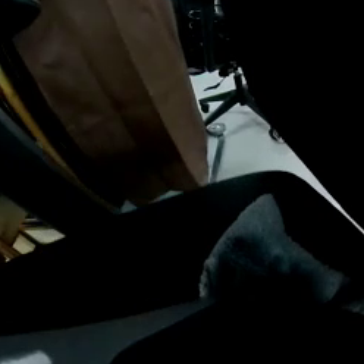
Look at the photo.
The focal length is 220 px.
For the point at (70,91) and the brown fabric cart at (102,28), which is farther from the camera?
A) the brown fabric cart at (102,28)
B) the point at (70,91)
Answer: B
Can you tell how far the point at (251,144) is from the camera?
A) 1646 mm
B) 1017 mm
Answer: B
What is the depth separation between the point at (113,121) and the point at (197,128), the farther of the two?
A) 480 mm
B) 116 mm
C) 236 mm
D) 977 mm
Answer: B
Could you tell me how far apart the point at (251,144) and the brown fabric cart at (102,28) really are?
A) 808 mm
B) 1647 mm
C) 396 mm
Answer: A
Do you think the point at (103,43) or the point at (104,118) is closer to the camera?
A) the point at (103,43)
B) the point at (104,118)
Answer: A
